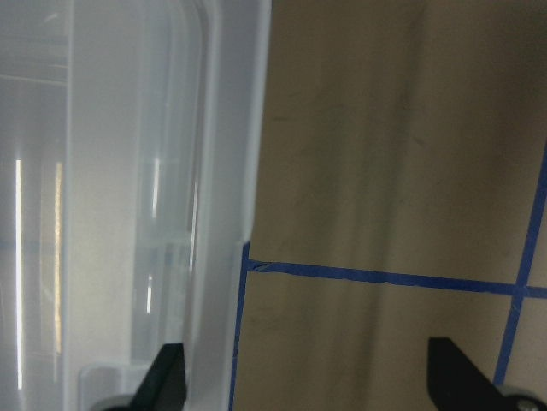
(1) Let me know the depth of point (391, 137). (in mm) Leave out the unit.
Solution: 311
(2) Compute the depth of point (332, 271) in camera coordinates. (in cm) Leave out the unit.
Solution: 32.9
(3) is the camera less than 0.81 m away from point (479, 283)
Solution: Yes
